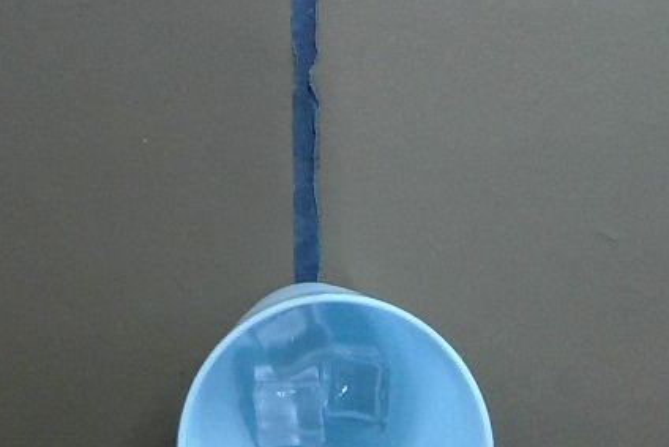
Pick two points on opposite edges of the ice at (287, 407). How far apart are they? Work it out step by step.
True size ≈ 2.4 cm
Edge pixels: (254, 407), (322, 407)
Size in pixels = 322 − 254 = 68 px
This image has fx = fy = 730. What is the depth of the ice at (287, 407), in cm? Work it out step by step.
Depth = focal length × true size ÷ size in pixels = 730 × 2.4 ÷ 68 = 25.8 cm
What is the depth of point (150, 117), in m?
0.267
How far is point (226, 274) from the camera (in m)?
0.262
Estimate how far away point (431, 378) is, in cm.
21.1
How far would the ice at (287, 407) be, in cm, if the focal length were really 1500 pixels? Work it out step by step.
Depth = focal length × true size ÷ size in pixels = 1500 × 2.4 ÷ 68 = 52.9 cm
